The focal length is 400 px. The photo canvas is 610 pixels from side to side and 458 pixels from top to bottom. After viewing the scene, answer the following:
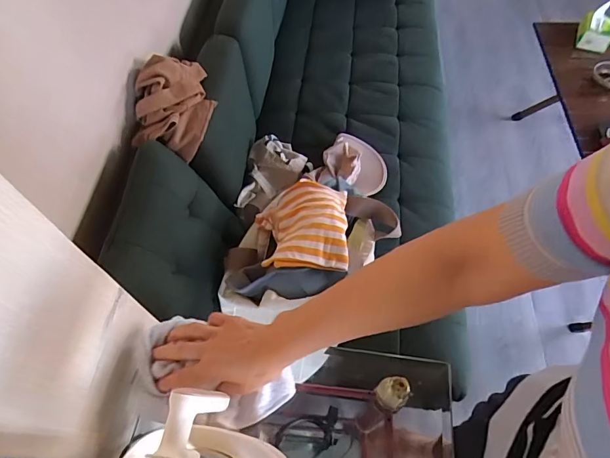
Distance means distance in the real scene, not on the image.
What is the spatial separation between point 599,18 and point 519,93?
452 mm

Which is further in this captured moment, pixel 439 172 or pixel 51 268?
pixel 439 172

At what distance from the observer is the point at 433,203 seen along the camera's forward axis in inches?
44.35

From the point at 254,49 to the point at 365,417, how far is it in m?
1.092

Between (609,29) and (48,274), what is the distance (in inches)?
66.04

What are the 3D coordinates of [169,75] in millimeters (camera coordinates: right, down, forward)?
(-290, -328, 851)

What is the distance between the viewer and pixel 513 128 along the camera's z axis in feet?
5.375

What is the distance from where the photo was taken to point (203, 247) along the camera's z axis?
2.809 ft

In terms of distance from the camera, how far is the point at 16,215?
0.334 m

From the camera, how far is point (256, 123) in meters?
1.234

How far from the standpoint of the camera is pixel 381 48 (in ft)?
4.482

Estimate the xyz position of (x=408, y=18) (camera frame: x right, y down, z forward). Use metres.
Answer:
(0.370, -0.749, 1.415)

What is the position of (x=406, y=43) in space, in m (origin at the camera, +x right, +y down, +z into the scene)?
(0.353, -0.642, 1.375)

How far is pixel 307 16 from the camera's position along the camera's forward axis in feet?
4.772

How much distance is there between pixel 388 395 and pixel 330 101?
108.0 cm

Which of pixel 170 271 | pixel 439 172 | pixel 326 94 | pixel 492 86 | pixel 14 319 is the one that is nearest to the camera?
pixel 14 319

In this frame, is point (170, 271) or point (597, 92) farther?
point (597, 92)

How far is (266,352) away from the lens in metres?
0.446

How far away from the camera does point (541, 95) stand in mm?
1740

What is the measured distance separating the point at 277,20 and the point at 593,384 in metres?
1.396

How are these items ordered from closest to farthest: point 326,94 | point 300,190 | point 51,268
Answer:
1. point 51,268
2. point 300,190
3. point 326,94

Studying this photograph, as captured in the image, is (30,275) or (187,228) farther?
(187,228)

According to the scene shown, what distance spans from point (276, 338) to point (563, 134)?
5.186 feet
